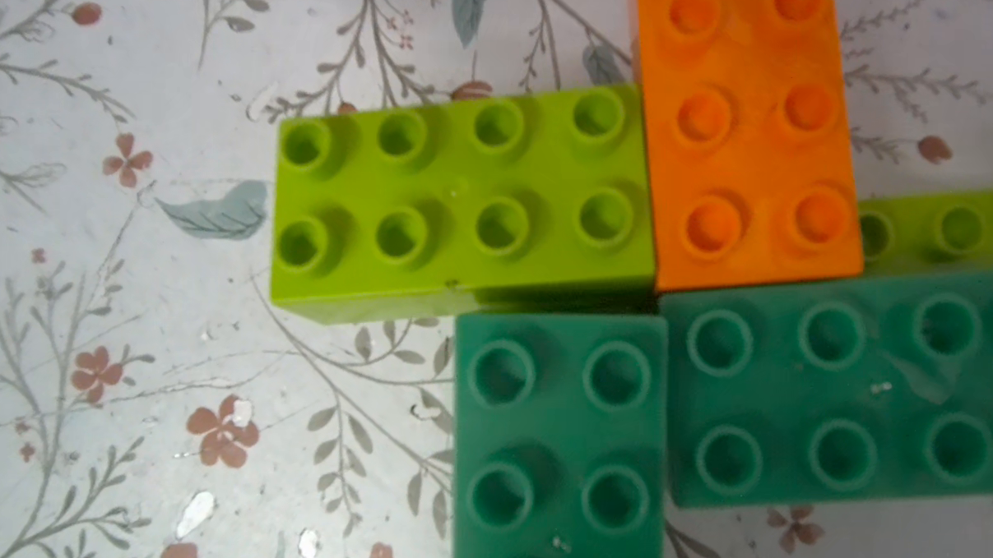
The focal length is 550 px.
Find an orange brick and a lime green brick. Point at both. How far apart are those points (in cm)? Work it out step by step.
Orange brick: at (738, 37), depth ≈ 9.2 cm
Lime green brick: at (475, 205), depth ≈ 9.9 cm
Difference across the image ≈ 5.1 cm
Depth difference = 9.9 - 9.2 = 0.7 cm
Distance = sqrt(difference across the image^2 + depth difference^2) = sqrt(5.1^2 + 0.7^2) = 5.1 cm
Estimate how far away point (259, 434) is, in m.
0.132
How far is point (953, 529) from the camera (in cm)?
11.8
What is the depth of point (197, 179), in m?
0.137
